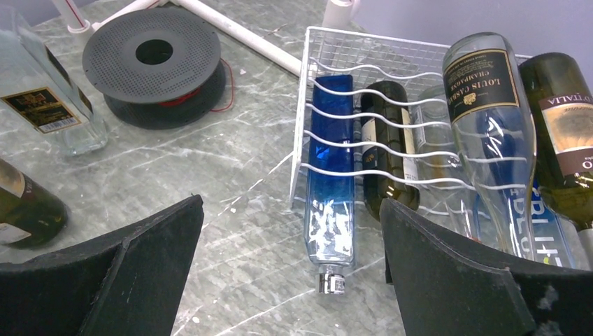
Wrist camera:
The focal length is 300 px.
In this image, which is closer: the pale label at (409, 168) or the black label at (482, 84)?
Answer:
the black label
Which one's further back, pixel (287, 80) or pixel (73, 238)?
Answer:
pixel (287, 80)
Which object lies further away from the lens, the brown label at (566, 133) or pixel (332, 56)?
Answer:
pixel (332, 56)
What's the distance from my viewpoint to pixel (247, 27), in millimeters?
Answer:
598 millimeters
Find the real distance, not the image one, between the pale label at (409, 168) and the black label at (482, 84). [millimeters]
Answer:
128 millimeters
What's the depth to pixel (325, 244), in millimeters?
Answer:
352 millimeters
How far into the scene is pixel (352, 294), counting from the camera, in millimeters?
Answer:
394 millimeters
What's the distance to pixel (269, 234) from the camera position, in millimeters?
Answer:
419 millimeters
